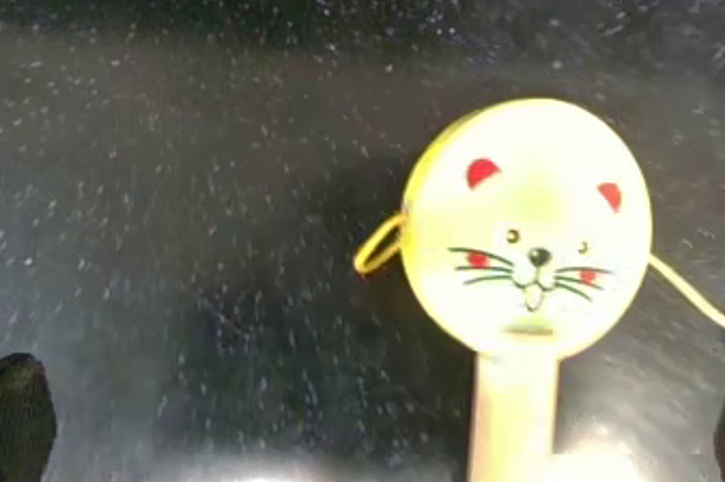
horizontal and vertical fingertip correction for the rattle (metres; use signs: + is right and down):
0.023, -0.006
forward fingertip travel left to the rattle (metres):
0.029
